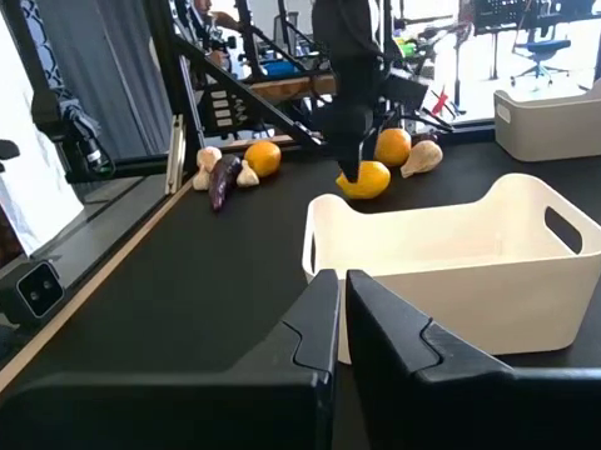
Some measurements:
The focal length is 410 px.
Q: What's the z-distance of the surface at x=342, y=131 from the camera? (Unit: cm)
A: About 45.8 cm.
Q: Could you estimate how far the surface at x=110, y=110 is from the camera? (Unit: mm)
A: Looks like 3334 mm.
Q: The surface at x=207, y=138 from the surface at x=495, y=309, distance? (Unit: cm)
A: Close to 68.2 cm.
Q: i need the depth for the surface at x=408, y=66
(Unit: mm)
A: 467 mm, roughly.
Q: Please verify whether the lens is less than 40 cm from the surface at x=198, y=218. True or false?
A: False
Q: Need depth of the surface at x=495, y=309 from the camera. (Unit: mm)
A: 258 mm or so.
